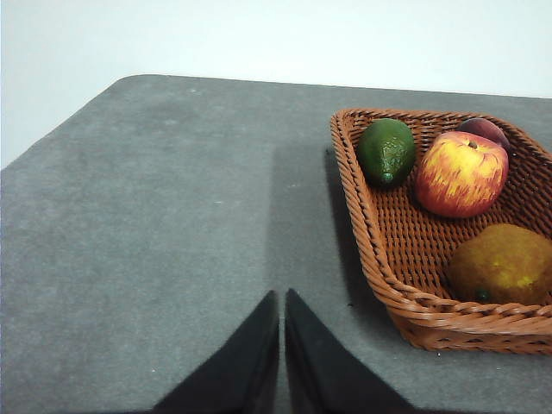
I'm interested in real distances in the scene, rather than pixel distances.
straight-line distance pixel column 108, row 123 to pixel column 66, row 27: 262 millimetres.
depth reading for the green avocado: 358 millimetres.
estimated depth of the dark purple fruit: 367 millimetres.
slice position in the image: No slice in this image.
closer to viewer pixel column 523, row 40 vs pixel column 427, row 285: Pixel column 427, row 285.
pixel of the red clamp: Not visible.
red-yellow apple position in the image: column 461, row 172
